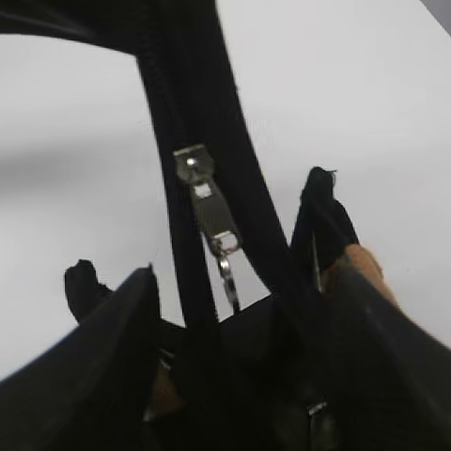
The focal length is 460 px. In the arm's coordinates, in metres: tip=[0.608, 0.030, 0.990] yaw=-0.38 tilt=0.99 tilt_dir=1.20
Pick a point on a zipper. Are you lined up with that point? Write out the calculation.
Zipper: at (175, 121)
Going straight down, the gripper lands at: (243, 425)
Offset right in the picture ~ -0.018 m
Offset up in the picture ~ 0.042 m
Picture right, in the arm's axes = (cos(yaw), sin(yaw)) = (cos(-0.38), sin(-0.38)) = (0.929, -0.371)
Picture up, in the arm's axes = (-sin(yaw), cos(yaw)) = (0.371, 0.929)
Move = offset right * picture right + offset up * picture up = -0.018 * (0.929, -0.371) + 0.042 * (0.371, 0.929) = (-0.001, 0.046) m
Goal = tip + move = (0.608, 0.030) + (-0.001, 0.046) = (0.607, 0.076) m
Length of the move = sqrt((-0.001)**2 + 0.046**2) = 0.046 m
Lined up (within 0.02 m)? 0.046 >= 0.02, so no
